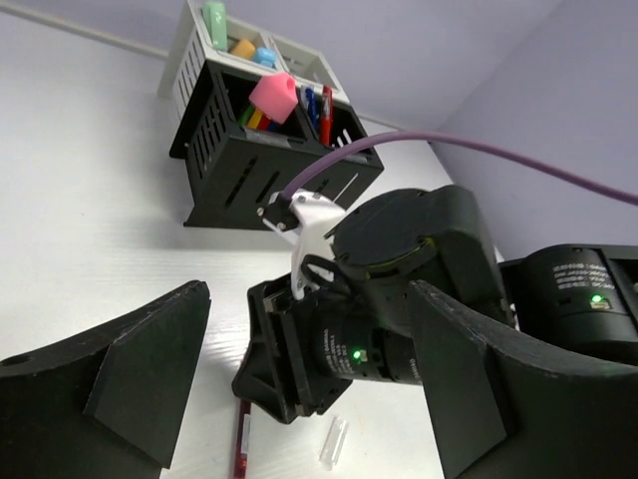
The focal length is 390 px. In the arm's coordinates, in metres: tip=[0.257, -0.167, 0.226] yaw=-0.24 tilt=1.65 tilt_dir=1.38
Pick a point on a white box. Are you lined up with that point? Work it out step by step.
White box: at (179, 70)
Going straight down, the gripper lands at: (161, 444)
Offset right in the image ≈ -0.105 m, ignoring height (the point only appears right of the landing spot because of the viewpoint)
Offset up in the image ≈ 0.372 m
Image right, in the arm's axes = (cos(yaw), sin(yaw)) = (cos(-0.24), sin(-0.24)) = (0.971, -0.238)
Image up, in the arm's axes = (-sin(yaw), cos(yaw)) = (0.238, 0.971)
Move = offset right × image right + offset up × image up = -0.105 × (0.971, -0.238) + 0.372 × (0.238, 0.971) = (-0.013, 0.386) m
Goal = tip + move = (0.257, -0.167) + (-0.013, 0.386) = (0.244, 0.219) m
Length of the move = √((-0.013)² + 0.386²) = 0.386 m
Lined up (within 0.02 m)? 0.386 ≥ 0.02, so no
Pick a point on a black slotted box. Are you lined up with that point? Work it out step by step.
Black slotted box: at (234, 175)
Going straight down, the gripper lands at: (161, 444)
Offset right in the image ≈ -0.016 m, ignoring height (the point only appears right of the landing spot because of the viewpoint)
Offset up in the image ≈ 0.205 m
Image right, in the arm's axes = (cos(yaw), sin(yaw)) = (cos(-0.24), sin(-0.24)) = (0.971, -0.238)
Image up, in the arm's axes = (-sin(yaw), cos(yaw)) = (0.238, 0.971)
Move = offset right × image right + offset up × image up = -0.016 × (0.971, -0.238) + 0.205 × (0.238, 0.971) = (0.033, 0.203) m
Goal = tip + move = (0.257, -0.167) + (0.033, 0.203) = (0.290, 0.036) m
Length of the move = √(0.033² + 0.203²) = 0.206 m
Lined up (within 0.02 m)? 0.206 ≥ 0.02, so no
